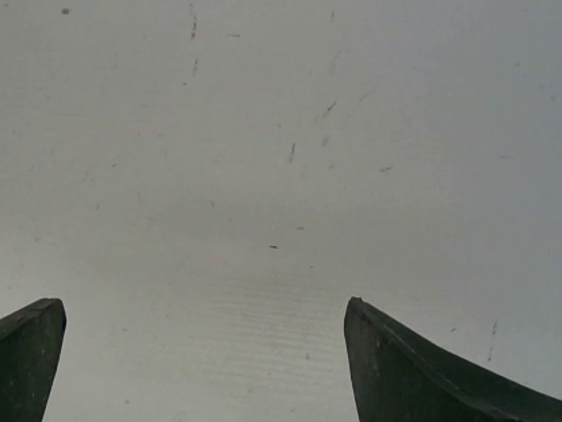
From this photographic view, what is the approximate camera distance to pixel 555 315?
32.8 cm

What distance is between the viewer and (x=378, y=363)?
0.12 meters

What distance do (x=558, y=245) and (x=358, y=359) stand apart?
0.26 metres

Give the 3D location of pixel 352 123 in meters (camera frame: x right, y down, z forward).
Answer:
(0.049, -0.060, 0.382)

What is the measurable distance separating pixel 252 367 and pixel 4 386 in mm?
228

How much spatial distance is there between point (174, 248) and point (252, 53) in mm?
161

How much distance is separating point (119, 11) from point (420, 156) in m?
0.26

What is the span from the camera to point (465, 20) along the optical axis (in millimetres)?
410

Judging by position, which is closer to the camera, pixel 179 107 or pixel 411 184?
pixel 411 184

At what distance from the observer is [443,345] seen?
0.32 m

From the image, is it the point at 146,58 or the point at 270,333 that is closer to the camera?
the point at 270,333

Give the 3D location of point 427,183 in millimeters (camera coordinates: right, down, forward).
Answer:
(95, -18, 363)

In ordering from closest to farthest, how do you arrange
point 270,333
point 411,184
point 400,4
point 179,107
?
point 270,333 < point 411,184 < point 179,107 < point 400,4

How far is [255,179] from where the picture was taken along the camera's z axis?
0.37 metres

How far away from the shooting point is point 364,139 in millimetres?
377

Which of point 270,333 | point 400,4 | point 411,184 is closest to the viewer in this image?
point 270,333

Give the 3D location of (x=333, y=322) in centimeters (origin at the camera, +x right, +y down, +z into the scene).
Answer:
(3.2, 6.9, 33.0)

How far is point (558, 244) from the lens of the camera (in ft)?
1.13

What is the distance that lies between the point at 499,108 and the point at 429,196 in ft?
0.27

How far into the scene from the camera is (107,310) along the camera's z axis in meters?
0.34

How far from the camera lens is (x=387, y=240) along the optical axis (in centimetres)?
34.9

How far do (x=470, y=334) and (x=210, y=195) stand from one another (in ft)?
0.61

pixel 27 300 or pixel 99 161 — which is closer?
pixel 27 300
